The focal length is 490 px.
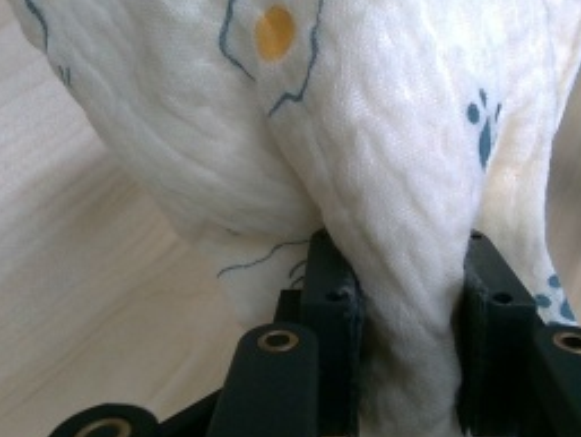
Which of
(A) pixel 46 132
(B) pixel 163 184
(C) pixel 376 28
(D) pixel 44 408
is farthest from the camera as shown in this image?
(A) pixel 46 132

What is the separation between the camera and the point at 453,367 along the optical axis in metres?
0.082

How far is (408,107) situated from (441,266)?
0.027 meters

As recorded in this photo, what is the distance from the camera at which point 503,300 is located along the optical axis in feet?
0.242

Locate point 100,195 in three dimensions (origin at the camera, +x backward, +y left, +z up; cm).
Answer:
(-18.7, 6.8, 0.8)

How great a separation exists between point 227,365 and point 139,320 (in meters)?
0.036

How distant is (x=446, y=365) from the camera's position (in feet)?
0.267

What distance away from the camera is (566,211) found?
0.309 m

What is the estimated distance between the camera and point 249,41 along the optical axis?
0.084 m

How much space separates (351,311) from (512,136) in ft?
0.171

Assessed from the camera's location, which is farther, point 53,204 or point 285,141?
point 53,204

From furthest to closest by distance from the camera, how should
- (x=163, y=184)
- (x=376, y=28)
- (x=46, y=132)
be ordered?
(x=46, y=132)
(x=163, y=184)
(x=376, y=28)

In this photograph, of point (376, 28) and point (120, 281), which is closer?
point (376, 28)

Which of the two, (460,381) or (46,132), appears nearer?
(460,381)

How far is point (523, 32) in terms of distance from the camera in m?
0.087

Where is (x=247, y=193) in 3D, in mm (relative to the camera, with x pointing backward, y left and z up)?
(-95, 8, 5)

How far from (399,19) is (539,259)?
0.218 feet

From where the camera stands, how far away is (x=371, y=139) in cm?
7.6

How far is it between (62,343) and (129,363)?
0.073ft

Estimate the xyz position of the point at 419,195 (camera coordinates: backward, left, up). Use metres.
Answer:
(-0.078, -0.021, 0.004)

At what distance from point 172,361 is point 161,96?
118mm

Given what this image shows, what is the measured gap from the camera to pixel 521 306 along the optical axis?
0.231ft

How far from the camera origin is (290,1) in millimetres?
78
